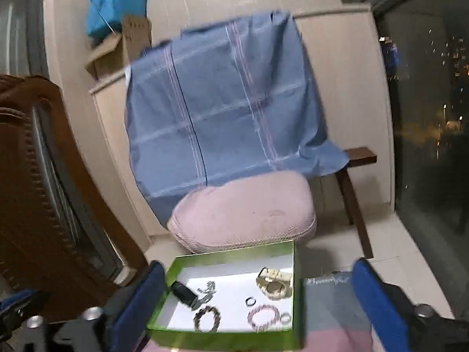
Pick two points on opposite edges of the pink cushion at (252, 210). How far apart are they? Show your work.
Actual span ≈ 39.6 cm
Edge pixels: (169, 220), (313, 203)
Span in pixels = √((313 - 169)² + (220 - 203)²) = 145 px
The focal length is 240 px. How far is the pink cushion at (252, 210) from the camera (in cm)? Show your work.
Distance from the camera = focal length · actual span / span in pixels = 240 · 39.6 / 145 = 65.5 cm
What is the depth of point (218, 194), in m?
0.77
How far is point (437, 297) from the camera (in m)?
0.69
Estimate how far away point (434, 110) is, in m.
0.68
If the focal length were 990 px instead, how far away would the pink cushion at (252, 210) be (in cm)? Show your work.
Distance from the camera = focal length · actual span / span in pixels = 990 · 39.6 / 145 = 270.4 cm
